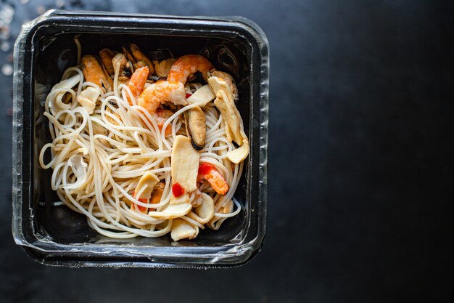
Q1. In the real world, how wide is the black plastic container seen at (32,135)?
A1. Around 17.7 centimeters

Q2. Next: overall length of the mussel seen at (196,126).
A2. Around 2.8 centimeters

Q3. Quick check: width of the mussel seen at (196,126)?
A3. Around 1.3 centimeters

